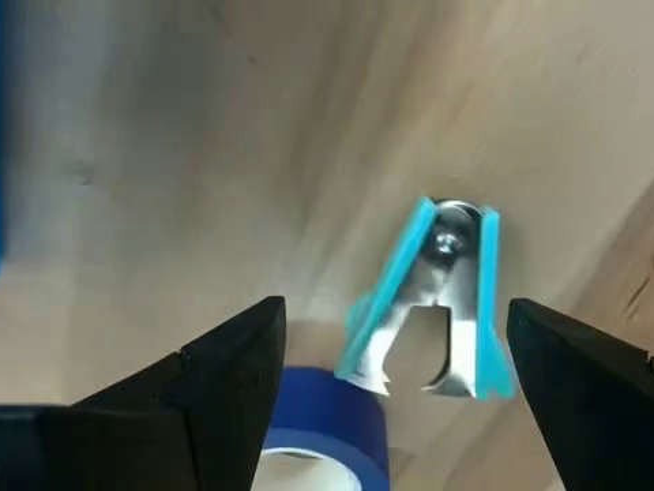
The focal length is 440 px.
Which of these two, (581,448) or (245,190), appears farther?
(245,190)

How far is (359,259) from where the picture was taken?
5.12 inches

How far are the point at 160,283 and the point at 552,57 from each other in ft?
0.410

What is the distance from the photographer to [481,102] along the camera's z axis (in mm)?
105

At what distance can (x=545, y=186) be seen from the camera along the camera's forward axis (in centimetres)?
11.4

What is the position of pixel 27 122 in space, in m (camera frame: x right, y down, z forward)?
(-0.077, -0.032, 0.119)

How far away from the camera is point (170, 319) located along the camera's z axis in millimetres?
147

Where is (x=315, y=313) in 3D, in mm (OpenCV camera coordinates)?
(-3, 21, 141)

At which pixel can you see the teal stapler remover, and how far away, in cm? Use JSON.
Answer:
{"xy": [461, 280], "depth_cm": 11.8}

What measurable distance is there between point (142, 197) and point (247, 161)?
3.3 cm

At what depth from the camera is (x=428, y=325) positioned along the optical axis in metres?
0.136

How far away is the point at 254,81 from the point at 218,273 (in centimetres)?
5.8

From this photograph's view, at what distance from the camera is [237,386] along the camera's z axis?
0.077 metres

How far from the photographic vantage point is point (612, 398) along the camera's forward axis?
6.6 cm

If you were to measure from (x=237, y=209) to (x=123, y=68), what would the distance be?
44 mm

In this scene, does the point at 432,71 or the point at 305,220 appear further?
the point at 305,220

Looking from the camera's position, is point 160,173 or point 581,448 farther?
point 160,173

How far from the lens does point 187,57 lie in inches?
4.23
